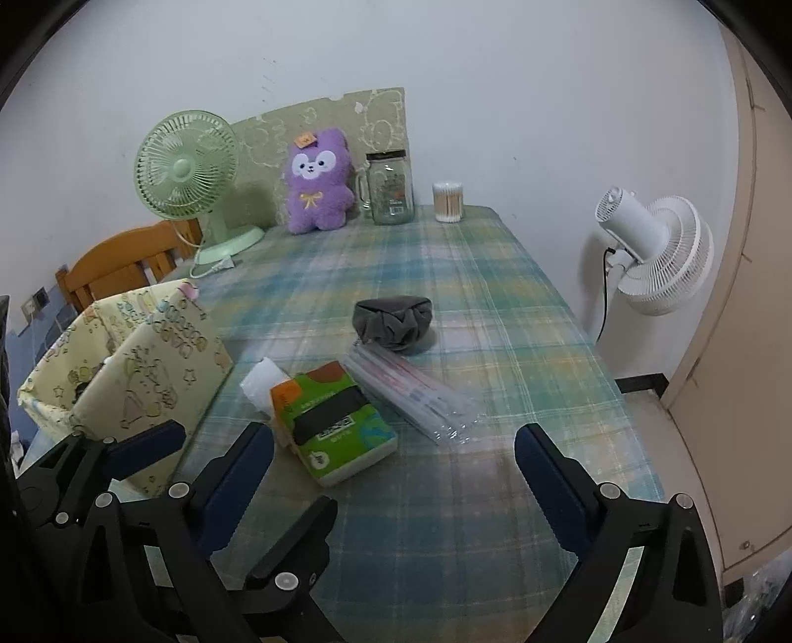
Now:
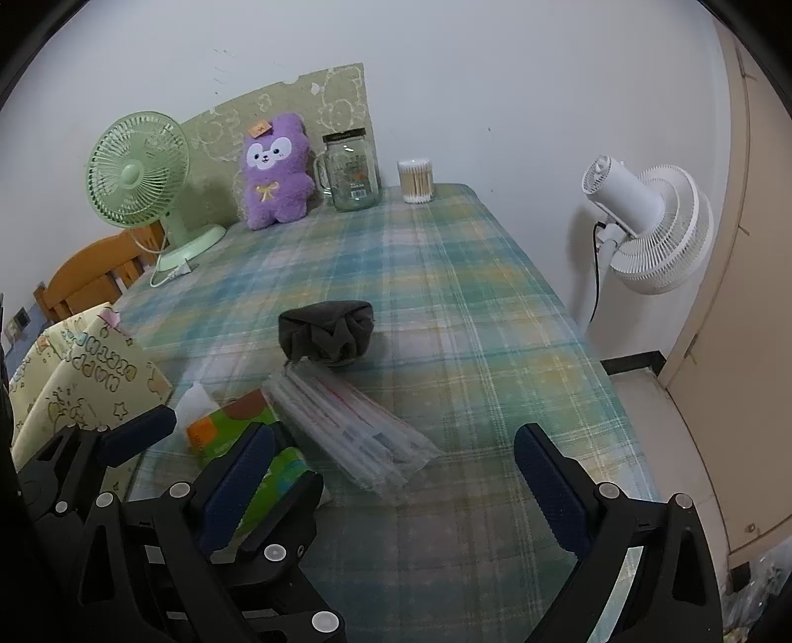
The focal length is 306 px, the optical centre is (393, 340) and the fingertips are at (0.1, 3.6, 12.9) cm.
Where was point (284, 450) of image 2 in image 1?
[363, 406]
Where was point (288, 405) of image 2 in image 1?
[363, 374]
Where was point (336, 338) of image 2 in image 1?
[405, 324]
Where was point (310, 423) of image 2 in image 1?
[384, 386]
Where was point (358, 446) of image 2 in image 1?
[424, 404]
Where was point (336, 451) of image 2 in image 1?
[408, 406]
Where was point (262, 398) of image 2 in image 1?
[340, 368]
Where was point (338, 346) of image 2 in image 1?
[404, 331]
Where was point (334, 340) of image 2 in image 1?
[403, 325]
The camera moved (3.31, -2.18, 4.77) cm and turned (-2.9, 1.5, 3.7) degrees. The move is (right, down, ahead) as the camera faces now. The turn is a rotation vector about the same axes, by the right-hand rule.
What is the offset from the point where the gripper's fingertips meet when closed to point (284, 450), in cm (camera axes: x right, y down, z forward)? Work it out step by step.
Same point in image 1: (363, 406)
Lens distortion: too large to triangulate
Depth by eye ≈ 13.5 cm
Right of the camera ≈ -5.3 cm
Down from the camera ≈ 5.3 cm
Offset = (right, down, depth) - fingertips = (-5.3, 5.3, 13.5) - (0.1, 3.6, 12.9) = (-5.4, 1.7, 0.6) cm
Between the fingers? no
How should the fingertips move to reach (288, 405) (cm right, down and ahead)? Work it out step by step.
Same point in image 1: (363, 374)
Lens distortion: too large to triangulate
Depth by eye ≈ 15.8 cm
Right of the camera ≈ -5.8 cm
Down from the camera ≈ 3.6 cm
Offset = (right, down, depth) - fingertips = (-5.8, 3.6, 15.8) - (0.1, 3.6, 12.9) = (-5.9, 0.0, 2.9) cm
Between the fingers? no
